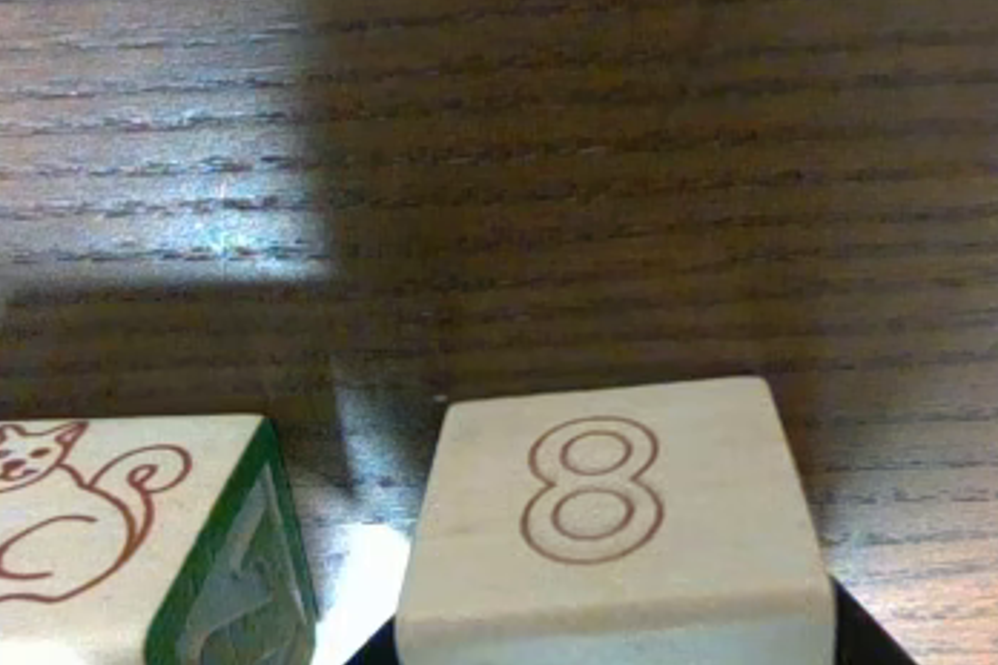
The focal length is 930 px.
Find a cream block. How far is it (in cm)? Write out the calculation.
Position in the image: (612, 626)
Edge pixels: (402, 604), (833, 604)
Apparent span = 833 - 402 = 431 px
Physical span ~ 3.1 cm
Distance = focal length * physical span / apparent span = 930 * 3.1 / 431 = 6.7 cm
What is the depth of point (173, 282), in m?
0.083
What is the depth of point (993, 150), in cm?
8.0
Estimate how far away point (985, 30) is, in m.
0.075
